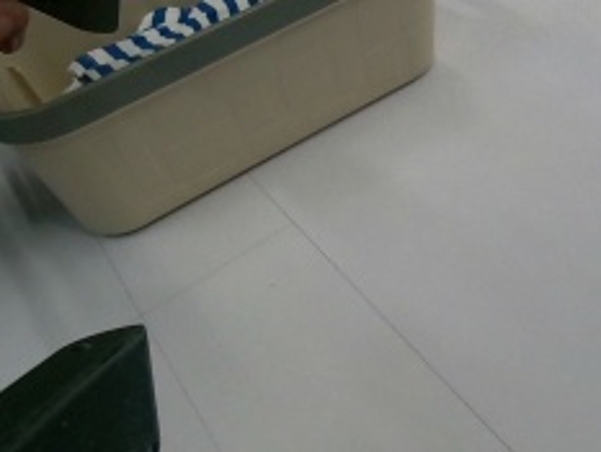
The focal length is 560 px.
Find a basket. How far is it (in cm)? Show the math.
Position in the image: (217, 89)
Edges: (3, 144), (431, 47)
Apparent size = sqrt((431 - 3)**2 + (144 - 47)**2) = 439 px
True size ~ 24.0 cm
Distance from the camera = focal length * true size / apparent size = 560 * 24.0 / 439 = 30.6 cm
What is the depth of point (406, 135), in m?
0.333
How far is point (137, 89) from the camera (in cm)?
25.6
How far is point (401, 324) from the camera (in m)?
0.256
